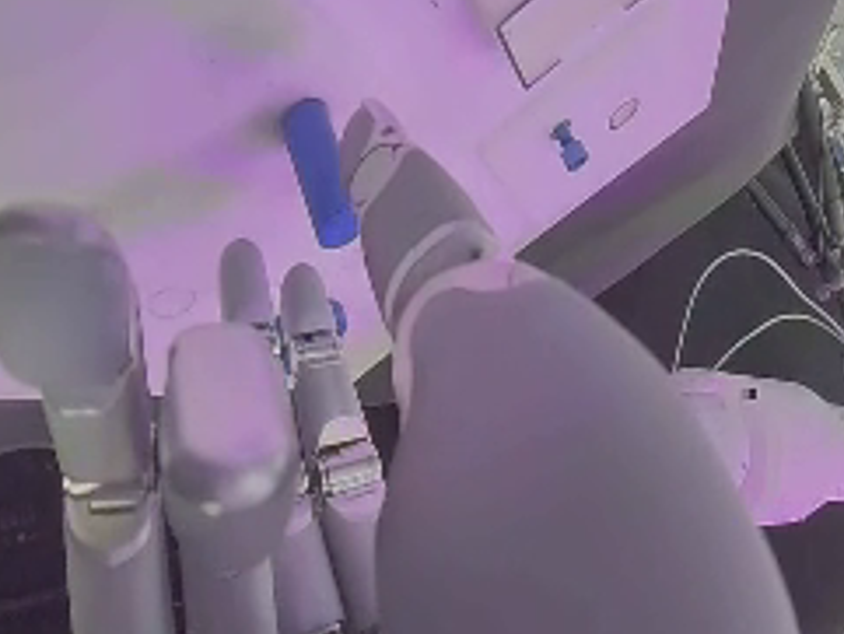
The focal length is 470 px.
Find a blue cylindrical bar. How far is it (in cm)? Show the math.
Position in the image: (309, 131)
Edge pixels: (301, 103), (338, 246)
Size in pixels = sqrt((338 - 301)**2 + (246 - 103)**2) = 148 px
True size ~ 4.6 cm
Distance from the camera = focal length * true size / size in pixels = 470 * 4.6 / 148 = 14.6 cm
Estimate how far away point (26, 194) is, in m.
0.12
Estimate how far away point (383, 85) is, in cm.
16.9
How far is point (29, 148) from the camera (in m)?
0.11
